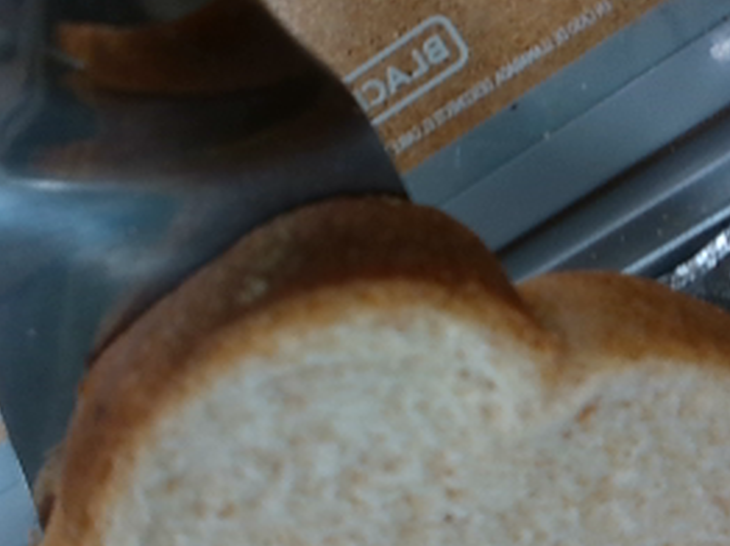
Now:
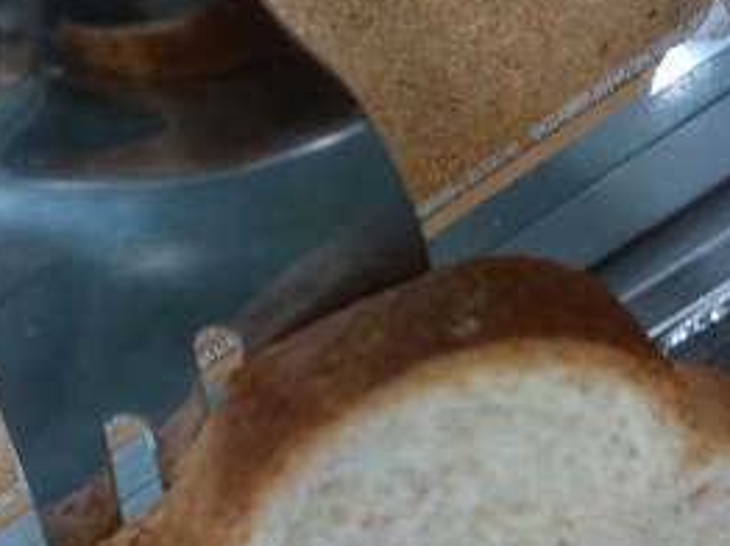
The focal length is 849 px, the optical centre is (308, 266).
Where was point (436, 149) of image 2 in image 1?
[508, 39]
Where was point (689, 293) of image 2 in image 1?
out of view
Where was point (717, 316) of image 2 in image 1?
out of view
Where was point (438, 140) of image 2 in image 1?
[511, 30]
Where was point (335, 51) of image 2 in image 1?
out of view
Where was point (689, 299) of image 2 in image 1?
out of view
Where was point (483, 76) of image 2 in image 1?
out of view
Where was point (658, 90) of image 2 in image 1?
out of view
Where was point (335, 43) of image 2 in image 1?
out of view
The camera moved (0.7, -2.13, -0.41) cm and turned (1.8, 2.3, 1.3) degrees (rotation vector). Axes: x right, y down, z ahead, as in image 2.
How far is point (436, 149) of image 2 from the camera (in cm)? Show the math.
In image 1: (508, 39)
Lens distortion: small
With the camera's turn undone = (508, 39) rotated by (-1.8, -2.3, -1.3) degrees = (466, 65)
Disparity in y = 65 - 149 = -84 px
Pixels from centre = 65 - 266 = -201 px
Depth = (focal length · move down - pixels from centre · move ahead) / disparity = (849 · (-2.13) - (-201) · (-0.41)) / (-84) = (-1808.37 - 82.41) / (-84) = -1890.78 / (-84) = 22.5 cm
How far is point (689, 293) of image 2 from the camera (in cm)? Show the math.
In image 1: out of view, so can't triangulate
Depth by eye ≈ 15.7 cm
